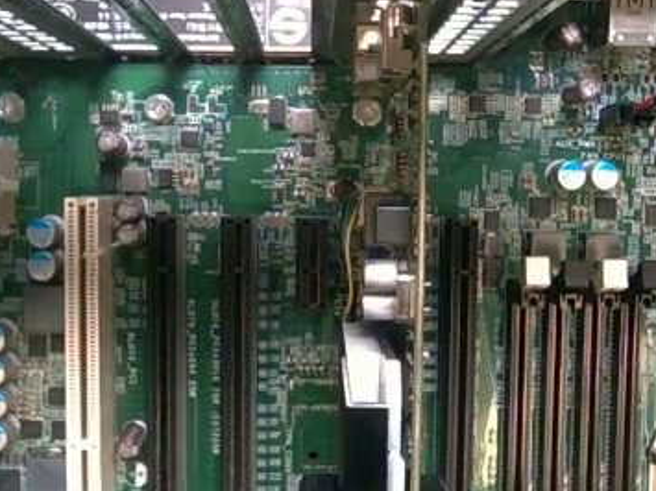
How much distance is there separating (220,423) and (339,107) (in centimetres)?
9.6

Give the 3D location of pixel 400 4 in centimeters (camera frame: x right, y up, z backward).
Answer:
(1.3, 4.5, -13.4)

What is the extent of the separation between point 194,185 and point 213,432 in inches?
2.81

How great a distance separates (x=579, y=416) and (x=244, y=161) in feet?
0.395

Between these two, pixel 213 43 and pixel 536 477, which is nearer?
pixel 213 43

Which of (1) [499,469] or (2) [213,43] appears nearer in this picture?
(2) [213,43]

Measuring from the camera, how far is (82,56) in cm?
19.4

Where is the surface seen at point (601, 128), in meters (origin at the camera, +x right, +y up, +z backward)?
(0.078, 0.033, -0.206)

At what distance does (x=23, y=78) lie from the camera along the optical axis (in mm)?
202

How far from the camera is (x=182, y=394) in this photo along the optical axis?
209 mm

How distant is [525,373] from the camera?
0.688 feet

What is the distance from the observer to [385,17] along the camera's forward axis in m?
0.136

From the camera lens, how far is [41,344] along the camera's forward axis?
0.206 meters

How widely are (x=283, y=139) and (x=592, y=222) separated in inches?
3.58

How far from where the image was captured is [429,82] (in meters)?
0.202

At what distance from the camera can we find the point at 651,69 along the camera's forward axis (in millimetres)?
202

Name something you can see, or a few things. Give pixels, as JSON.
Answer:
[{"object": "gpu", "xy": [376, 399]}]
